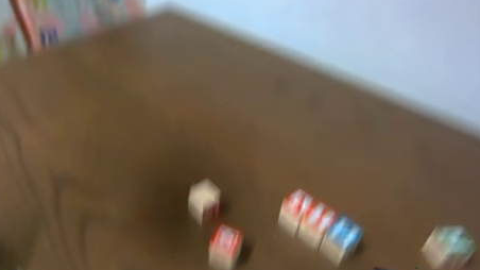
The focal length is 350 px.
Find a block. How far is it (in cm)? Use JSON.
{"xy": [226, 240], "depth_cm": 39.1}
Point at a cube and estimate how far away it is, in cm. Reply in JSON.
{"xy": [447, 250], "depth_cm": 37.0}
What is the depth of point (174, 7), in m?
1.04
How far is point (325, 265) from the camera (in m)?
0.40
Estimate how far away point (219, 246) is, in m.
0.39
